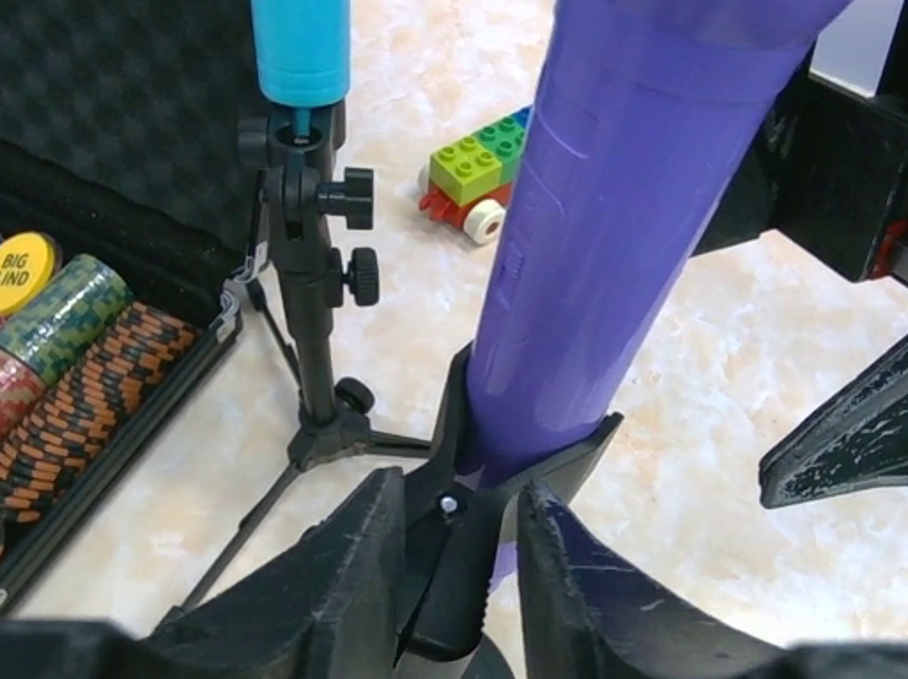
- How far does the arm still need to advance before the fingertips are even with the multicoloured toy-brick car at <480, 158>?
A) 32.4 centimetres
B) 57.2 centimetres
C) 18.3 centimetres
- A
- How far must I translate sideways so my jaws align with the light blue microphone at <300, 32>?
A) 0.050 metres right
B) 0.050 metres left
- B
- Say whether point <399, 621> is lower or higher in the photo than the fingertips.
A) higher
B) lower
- B
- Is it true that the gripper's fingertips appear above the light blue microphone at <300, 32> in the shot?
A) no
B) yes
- A
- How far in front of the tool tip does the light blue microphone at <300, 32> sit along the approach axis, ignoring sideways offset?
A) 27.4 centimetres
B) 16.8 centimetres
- B
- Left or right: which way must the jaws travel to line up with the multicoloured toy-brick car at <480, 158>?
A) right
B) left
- A
